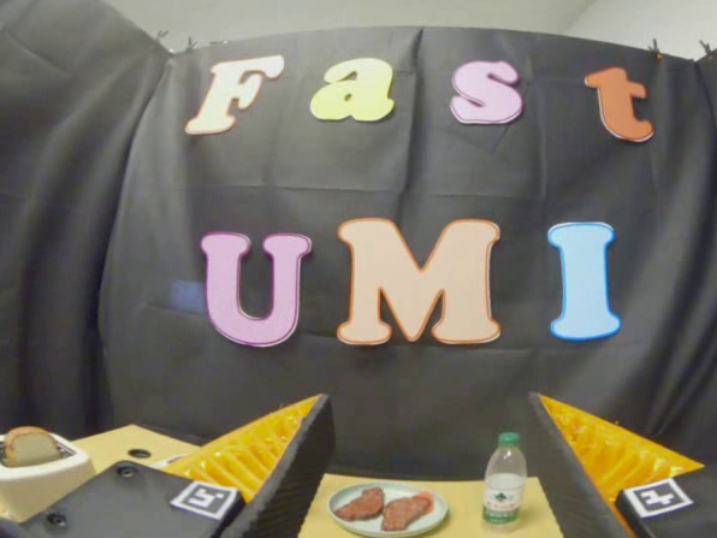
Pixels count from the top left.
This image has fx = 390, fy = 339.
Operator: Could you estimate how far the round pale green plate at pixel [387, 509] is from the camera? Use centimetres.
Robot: 55 cm
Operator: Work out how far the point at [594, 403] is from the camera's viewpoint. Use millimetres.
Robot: 707 mm
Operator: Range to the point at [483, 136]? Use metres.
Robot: 0.85 m
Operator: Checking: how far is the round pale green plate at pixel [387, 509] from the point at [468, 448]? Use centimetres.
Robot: 31 cm
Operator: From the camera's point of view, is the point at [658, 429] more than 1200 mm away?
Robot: no
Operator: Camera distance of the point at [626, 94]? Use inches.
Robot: 31 in
